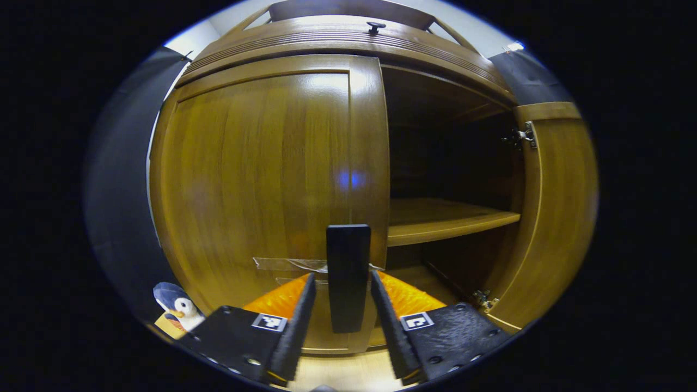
The point at column 375, row 203 sits 13 cm from the camera.
As for the point at column 455, row 204 and the point at column 318, row 316, the farther away is the point at column 455, row 204.
Between the point at column 375, row 203 and the point at column 416, row 306, the distance is 9 cm.
In this photo, of the point at column 408, row 157 and the point at column 416, row 306, the more distant one is the point at column 408, row 157.
From the look of it, the point at column 313, row 213 is 14 cm from the camera.
